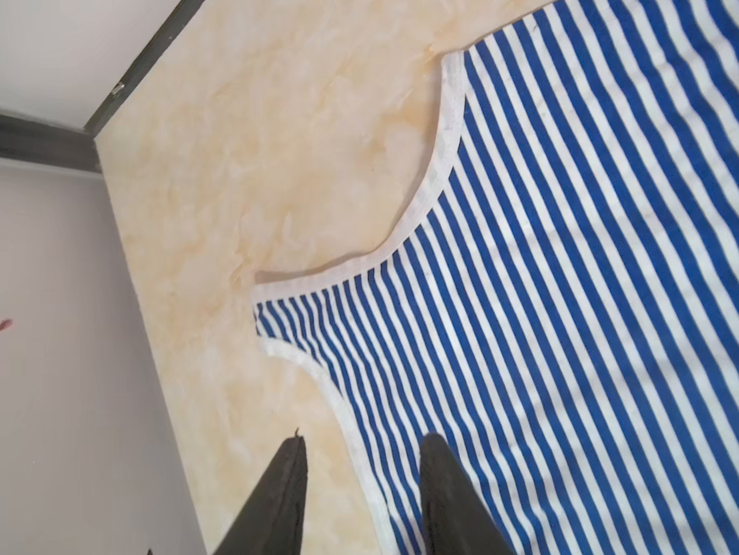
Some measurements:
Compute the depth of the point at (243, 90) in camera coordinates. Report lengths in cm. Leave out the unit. 26.8
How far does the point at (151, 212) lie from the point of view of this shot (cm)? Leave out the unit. 32.7
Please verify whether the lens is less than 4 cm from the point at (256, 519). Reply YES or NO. NO
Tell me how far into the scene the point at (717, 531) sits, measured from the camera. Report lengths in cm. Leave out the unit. 16.5
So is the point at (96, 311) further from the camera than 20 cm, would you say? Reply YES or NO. YES
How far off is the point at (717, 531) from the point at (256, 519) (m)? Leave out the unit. 0.203
